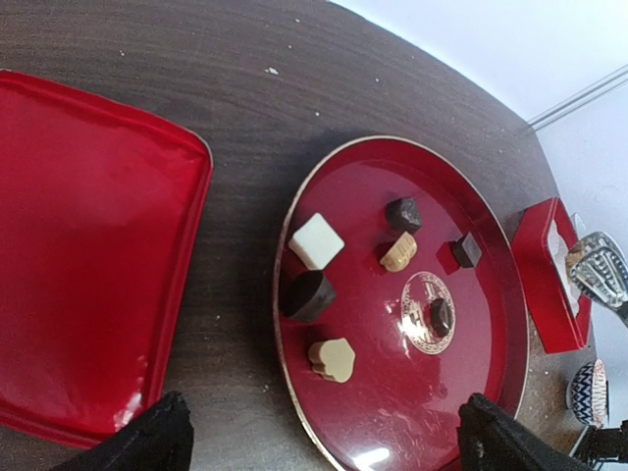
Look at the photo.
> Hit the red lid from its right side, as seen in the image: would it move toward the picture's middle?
no
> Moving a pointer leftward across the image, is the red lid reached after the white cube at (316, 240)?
yes
